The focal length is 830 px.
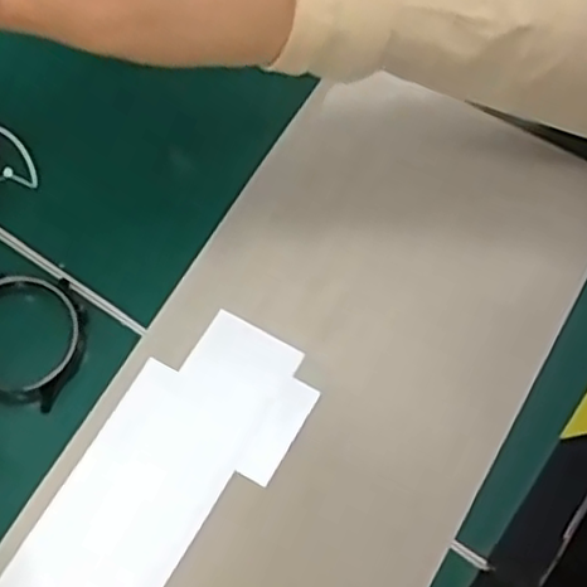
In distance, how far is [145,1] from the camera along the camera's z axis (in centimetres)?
22.9

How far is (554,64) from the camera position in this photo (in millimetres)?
274

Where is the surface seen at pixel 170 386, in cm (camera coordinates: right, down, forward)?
(-4.4, 3.4, 29.4)

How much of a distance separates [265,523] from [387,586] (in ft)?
0.19

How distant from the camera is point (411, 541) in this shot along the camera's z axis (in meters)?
0.35

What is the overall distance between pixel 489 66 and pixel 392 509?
181mm

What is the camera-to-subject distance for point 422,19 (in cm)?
24.8

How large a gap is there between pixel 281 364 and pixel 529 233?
0.380ft

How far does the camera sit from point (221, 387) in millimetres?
295

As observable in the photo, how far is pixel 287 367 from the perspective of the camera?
0.30m

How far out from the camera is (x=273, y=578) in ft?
1.12

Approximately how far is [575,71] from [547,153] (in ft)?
0.22

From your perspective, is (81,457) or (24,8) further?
(81,457)

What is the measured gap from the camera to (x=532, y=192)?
0.34 m

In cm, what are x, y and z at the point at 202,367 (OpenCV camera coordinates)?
(-3.3, 2.7, 29.6)

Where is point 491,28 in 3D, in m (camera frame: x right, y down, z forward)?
(0.057, -0.076, 0.255)

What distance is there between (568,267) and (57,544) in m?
0.22

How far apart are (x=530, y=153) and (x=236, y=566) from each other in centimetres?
20.7

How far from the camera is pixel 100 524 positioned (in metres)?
0.28
